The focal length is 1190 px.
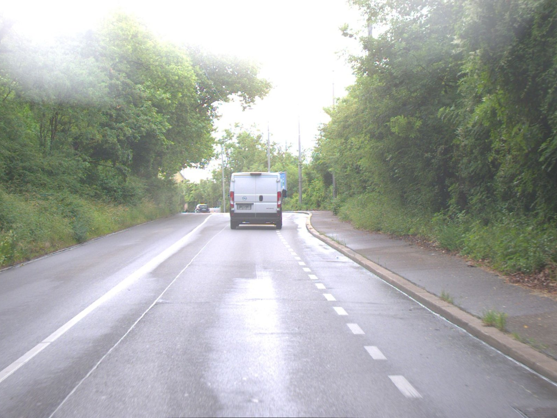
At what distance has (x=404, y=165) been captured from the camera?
37.2m

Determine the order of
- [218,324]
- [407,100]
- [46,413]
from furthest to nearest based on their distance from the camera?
1. [407,100]
2. [218,324]
3. [46,413]

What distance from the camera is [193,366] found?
10.1m

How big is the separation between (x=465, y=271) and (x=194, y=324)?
7718 millimetres

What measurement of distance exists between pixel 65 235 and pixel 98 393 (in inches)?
1064

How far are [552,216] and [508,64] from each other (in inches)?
156

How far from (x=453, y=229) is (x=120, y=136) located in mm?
28029

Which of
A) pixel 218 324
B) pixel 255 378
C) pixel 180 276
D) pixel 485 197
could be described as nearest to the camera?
pixel 255 378

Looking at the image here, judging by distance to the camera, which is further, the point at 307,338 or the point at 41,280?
the point at 41,280

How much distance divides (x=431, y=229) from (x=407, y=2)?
5.78 metres

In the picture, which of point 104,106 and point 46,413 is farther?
point 104,106

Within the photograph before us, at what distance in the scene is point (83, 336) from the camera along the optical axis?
1229 centimetres

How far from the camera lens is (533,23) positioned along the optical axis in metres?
18.2

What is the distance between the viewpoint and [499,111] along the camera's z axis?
20.8m

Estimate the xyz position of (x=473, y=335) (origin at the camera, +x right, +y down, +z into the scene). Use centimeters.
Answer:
(205, 133, 1261)

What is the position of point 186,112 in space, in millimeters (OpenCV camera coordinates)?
(-6016, -6302, 78181)

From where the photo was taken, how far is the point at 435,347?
1158cm

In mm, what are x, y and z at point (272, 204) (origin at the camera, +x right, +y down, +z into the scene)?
(-232, -158, 45674)

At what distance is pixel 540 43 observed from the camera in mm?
18010

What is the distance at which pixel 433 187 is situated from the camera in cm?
3236

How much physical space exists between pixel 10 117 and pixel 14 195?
2210mm

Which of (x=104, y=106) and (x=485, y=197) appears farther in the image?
(x=104, y=106)

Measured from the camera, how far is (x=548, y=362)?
32.8 ft
